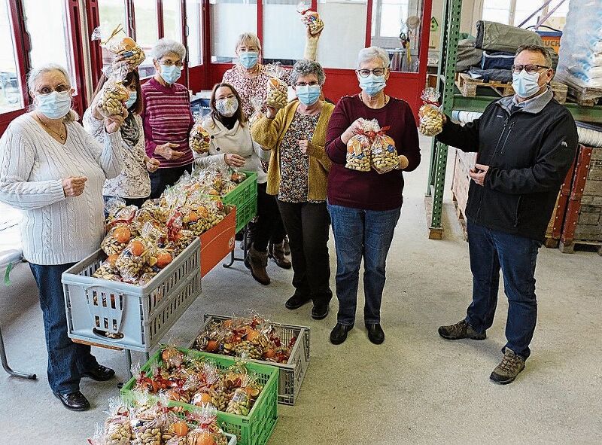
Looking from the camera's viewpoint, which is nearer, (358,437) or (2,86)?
(358,437)

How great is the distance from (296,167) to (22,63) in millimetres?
2522

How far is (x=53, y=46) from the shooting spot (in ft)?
15.6

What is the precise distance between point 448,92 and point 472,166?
72 centimetres

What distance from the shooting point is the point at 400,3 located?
8898 mm

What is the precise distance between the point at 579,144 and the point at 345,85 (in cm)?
522

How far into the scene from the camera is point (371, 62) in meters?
2.62

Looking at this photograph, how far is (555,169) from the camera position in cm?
242

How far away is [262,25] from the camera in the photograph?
903 centimetres

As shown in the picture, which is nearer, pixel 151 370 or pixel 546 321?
pixel 151 370

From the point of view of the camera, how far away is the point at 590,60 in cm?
402

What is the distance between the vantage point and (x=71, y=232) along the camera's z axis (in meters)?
2.27

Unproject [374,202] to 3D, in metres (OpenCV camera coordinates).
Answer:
(0.37, -0.10, 2.77)

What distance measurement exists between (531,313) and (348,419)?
3.46 feet

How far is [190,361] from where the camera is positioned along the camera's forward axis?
8.06 feet

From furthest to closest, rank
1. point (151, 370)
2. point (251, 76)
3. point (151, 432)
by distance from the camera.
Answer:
point (251, 76) > point (151, 370) > point (151, 432)

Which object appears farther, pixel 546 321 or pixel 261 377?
pixel 546 321

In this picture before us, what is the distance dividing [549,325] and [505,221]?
44.3 inches

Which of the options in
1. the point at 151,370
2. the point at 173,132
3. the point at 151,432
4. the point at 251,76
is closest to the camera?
the point at 151,432

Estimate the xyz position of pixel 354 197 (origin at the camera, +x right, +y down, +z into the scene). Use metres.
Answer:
(0.27, -0.13, 2.79)

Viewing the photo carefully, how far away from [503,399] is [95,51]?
4.47 m

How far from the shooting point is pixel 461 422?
2508 millimetres

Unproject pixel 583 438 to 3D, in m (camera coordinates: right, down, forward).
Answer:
(1.24, 0.95, 2.42)
